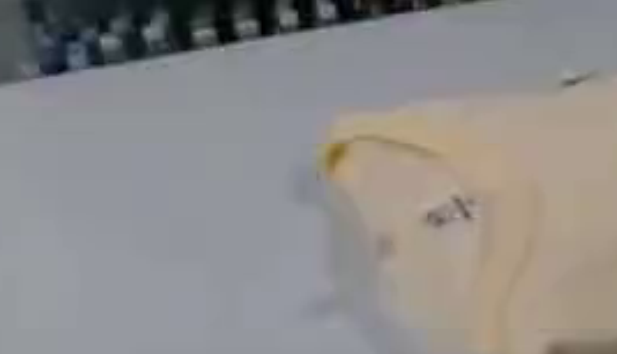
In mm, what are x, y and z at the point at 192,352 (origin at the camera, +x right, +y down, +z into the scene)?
(-43, 66, 292)

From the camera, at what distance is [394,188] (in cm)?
34.4

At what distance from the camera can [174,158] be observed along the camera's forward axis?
1.450 ft

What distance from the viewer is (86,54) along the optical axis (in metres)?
1.401

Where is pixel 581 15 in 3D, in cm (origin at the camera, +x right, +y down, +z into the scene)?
(19.3, -11.5, 52.9)

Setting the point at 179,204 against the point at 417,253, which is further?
the point at 179,204

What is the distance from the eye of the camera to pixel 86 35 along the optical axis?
4.870 ft

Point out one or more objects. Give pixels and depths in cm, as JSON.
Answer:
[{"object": "label", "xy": [451, 214], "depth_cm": 31.7}]

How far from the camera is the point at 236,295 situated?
319 millimetres

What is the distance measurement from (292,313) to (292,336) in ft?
0.044

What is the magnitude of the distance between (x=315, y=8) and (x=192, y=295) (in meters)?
1.153

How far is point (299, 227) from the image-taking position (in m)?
0.354

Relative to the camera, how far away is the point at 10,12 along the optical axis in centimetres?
146.2

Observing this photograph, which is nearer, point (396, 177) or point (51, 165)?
point (396, 177)

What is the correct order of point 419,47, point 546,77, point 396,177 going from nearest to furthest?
point 396,177, point 546,77, point 419,47

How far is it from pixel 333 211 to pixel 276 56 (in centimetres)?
21.8

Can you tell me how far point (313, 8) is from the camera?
55.99 inches

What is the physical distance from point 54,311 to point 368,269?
0.132 meters
